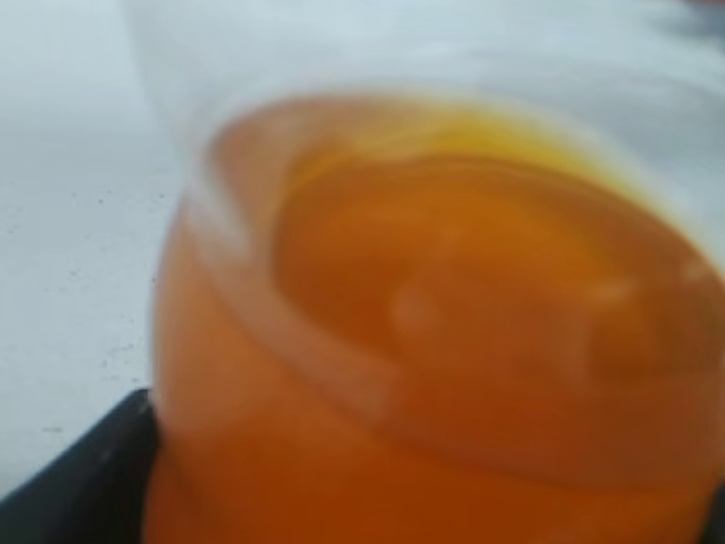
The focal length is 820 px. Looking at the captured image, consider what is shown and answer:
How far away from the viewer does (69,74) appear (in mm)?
253

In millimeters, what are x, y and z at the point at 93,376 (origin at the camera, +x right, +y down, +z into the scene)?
(-52, 20, 160)

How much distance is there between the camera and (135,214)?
20.3 centimetres

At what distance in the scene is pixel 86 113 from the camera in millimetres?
237

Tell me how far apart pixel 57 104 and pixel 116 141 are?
26 millimetres

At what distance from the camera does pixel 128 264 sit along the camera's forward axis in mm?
188

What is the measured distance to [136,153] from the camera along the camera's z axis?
225mm

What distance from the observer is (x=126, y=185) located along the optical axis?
21.2cm

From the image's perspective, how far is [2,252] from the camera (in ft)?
0.603

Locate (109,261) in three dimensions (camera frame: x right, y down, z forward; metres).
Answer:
(-0.057, -0.003, 0.188)

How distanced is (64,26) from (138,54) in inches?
1.20

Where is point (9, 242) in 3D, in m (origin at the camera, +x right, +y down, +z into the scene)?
(-0.079, -0.007, 0.187)

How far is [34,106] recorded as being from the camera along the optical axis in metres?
0.236

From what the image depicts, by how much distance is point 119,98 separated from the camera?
0.247 meters
